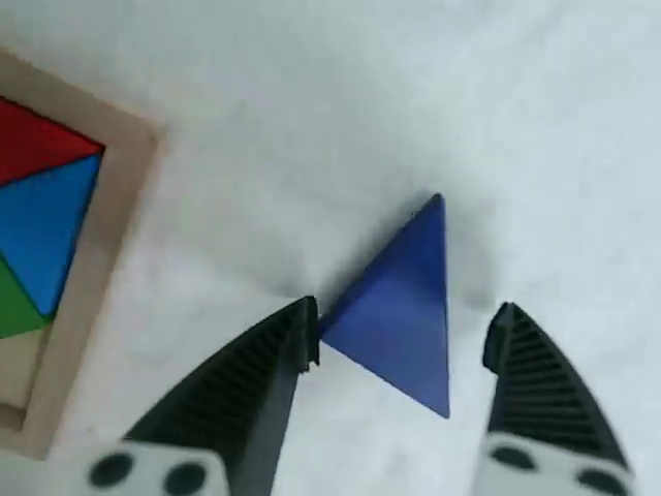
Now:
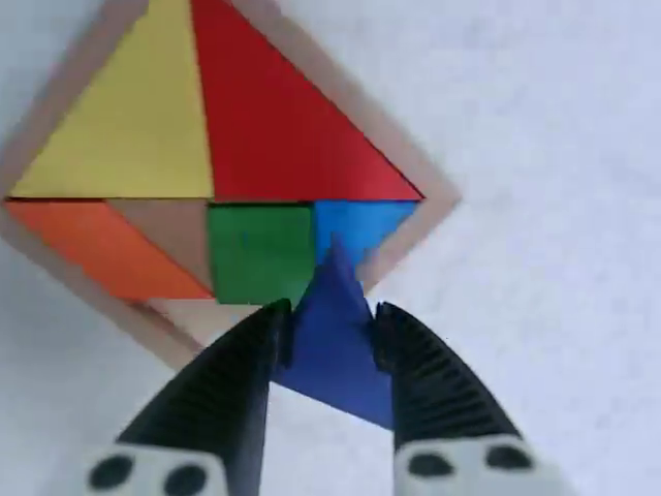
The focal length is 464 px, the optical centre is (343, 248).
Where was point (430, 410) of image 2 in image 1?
on the gripper
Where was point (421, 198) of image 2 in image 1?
[101, 149]
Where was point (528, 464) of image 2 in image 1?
on the gripper
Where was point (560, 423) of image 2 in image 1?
[461, 389]
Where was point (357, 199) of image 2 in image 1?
[16, 176]
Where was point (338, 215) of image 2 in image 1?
[5, 205]
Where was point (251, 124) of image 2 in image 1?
out of view
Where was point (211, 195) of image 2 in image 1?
out of view
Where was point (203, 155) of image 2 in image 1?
out of view
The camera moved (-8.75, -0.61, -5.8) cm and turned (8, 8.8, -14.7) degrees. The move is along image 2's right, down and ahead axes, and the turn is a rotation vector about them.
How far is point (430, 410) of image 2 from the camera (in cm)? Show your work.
Same point in image 1: it moves with the camera, so can't triangulate
Depth ≈ 8.9 cm
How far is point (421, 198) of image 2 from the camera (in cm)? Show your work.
Same point in image 1: (101, 149)
Lens distortion: small
Without the rotation = (101, 149) rotated by (-8, -8.8, 14.7) degrees = (40, 138)
Shift in x = 40 - 421 = -381 px
Pixels from centre = 40 - 343 = -303 px
Depth = (focal length * move right - pixels from centre * move ahead) / shift = (464 * (-8.75) - (-303) * (-5.8)) / (-381) = (-4060 - 1757.4) / (-381) = -5817.4 / (-381) = 15.3 cm
